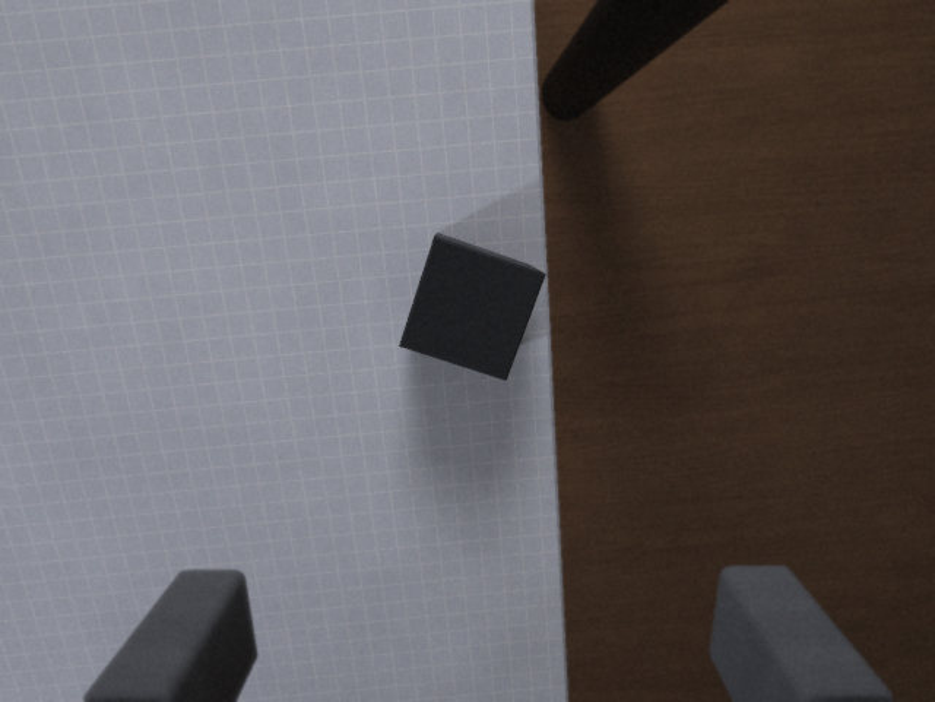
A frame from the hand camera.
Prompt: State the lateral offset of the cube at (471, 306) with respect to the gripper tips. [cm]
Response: Left 0.3 cm

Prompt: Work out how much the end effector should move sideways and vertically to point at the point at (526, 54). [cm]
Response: Right 2.3 cm; up 12.0 cm

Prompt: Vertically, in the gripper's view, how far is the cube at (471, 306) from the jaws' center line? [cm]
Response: Up 1.1 cm

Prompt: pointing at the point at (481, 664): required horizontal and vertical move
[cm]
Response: Right 0.4 cm; down 22.5 cm

